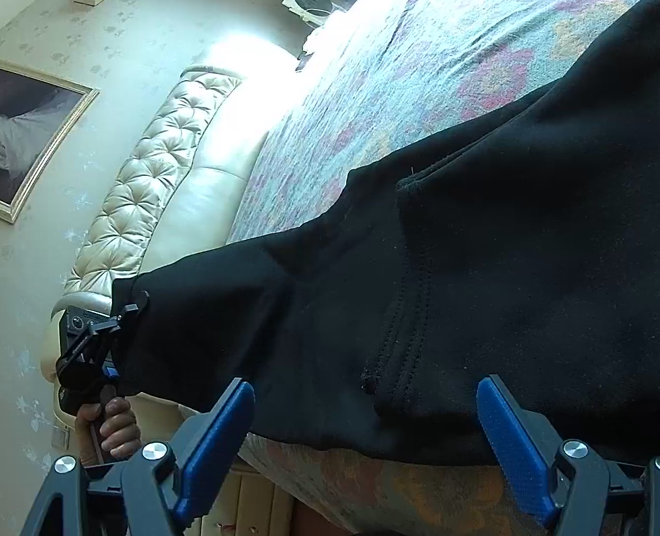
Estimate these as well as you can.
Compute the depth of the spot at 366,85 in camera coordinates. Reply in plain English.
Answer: It's about 476 mm away.
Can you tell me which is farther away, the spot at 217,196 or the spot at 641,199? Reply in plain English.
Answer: The spot at 217,196 is more distant.
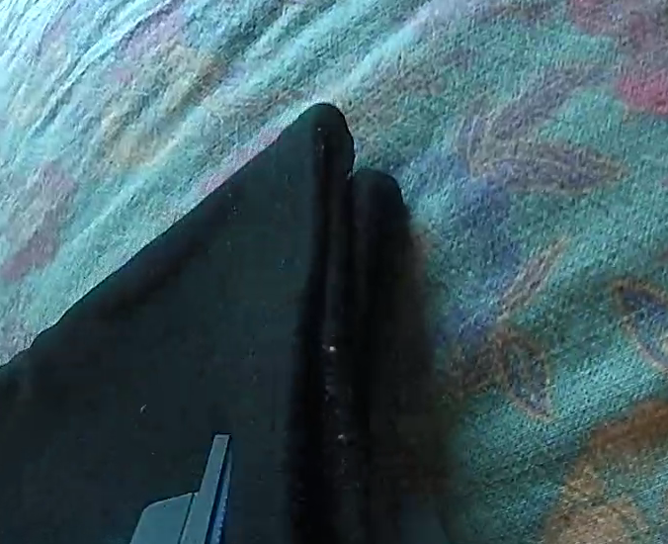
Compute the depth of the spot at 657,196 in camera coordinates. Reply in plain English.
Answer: It's about 146 mm away.
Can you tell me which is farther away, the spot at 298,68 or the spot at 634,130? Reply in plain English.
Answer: The spot at 298,68 is more distant.
